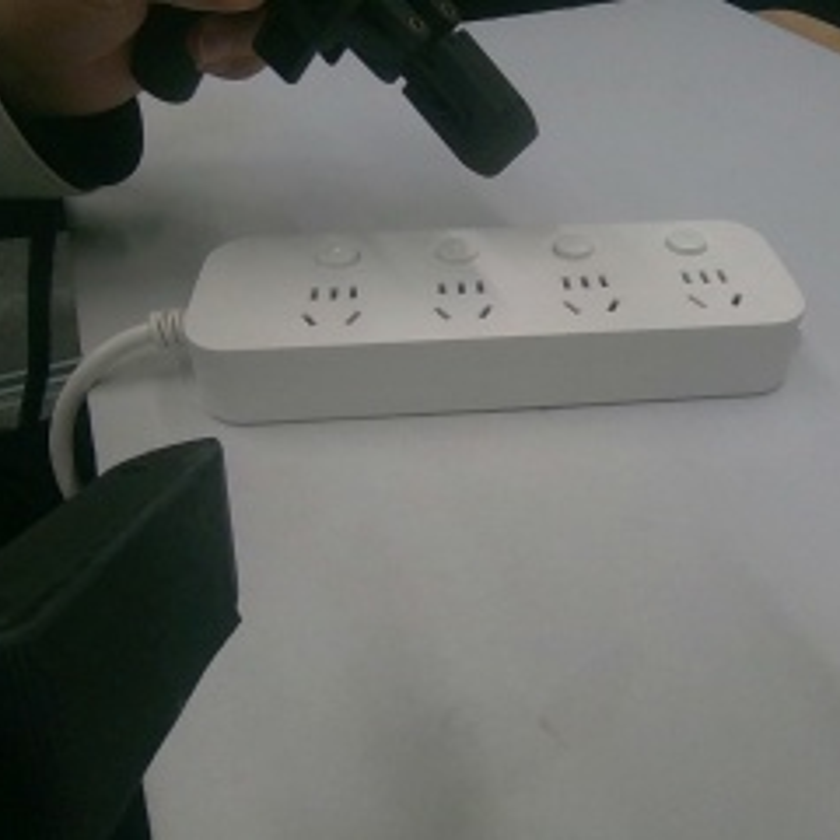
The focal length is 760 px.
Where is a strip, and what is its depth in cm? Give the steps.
Position in the image: (495, 330)
Opposite edges: (76, 379), (789, 274)
Span in pixels = sqrt((789 - 76)^2 + (379 - 274)^2) = 721 px
Actual span: about 24.2 cm
Depth = focal length * actual span / span in pixels = 760 * 24.2 / 721 = 25.5 cm
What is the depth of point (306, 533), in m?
0.215
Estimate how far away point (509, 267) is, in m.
0.262
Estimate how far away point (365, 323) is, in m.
0.238
